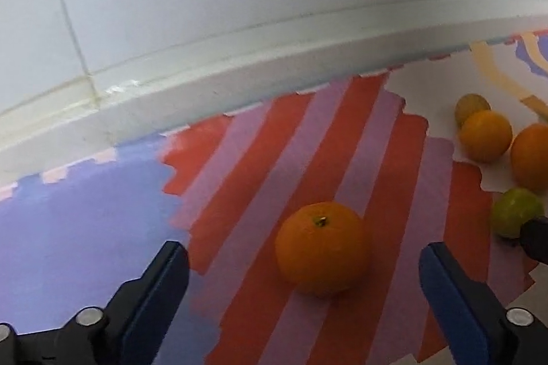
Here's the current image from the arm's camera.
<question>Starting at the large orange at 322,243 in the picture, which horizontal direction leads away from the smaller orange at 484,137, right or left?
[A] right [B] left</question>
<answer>[B] left</answer>
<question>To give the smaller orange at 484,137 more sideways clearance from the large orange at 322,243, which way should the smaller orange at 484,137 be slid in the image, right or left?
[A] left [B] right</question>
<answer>[B] right</answer>
